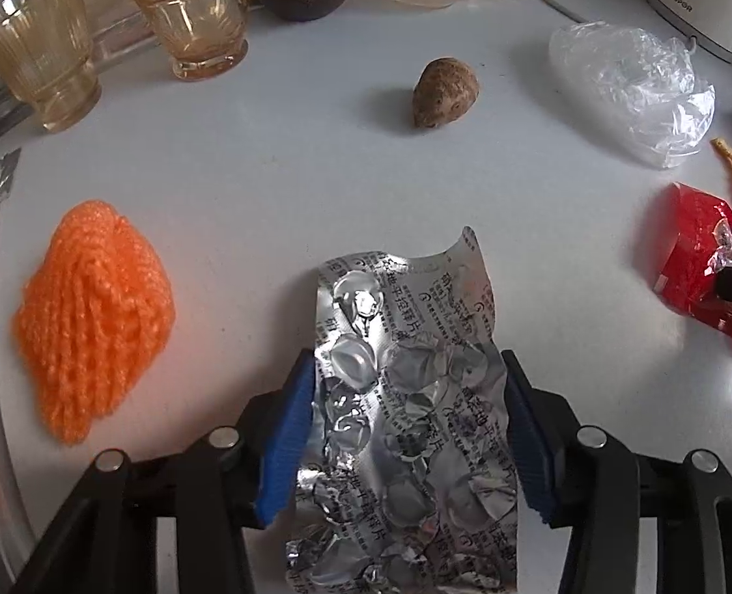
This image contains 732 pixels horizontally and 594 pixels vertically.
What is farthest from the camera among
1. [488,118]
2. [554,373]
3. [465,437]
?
[488,118]

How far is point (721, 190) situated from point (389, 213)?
21.4 centimetres

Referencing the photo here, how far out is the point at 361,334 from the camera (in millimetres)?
121

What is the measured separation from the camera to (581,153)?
173 millimetres

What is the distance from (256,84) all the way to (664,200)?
8.93 inches

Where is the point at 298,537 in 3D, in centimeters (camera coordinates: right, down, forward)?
(-2.0, 6.7, 9.6)

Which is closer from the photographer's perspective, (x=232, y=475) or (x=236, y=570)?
(x=236, y=570)

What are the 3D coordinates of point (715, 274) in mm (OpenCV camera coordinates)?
(161, -7, 134)

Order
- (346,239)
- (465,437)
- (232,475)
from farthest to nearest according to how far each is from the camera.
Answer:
1. (346,239)
2. (465,437)
3. (232,475)

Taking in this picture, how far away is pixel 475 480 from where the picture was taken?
100mm

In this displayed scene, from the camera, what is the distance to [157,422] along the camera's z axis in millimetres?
120

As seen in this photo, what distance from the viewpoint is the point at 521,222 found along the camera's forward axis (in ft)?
0.51

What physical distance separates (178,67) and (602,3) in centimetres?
39.5

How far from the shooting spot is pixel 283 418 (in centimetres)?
8.8

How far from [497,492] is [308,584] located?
5.9cm

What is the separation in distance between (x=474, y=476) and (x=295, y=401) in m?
0.05

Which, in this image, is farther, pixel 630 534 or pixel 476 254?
pixel 476 254

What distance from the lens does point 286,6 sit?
0.20 m

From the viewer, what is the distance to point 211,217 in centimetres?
15.3

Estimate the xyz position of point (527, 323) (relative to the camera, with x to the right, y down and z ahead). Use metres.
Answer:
(0.058, 0.010, 0.137)

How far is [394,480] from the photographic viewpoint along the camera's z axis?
106 mm

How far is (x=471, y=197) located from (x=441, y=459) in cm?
10.5

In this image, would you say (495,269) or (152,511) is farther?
(495,269)
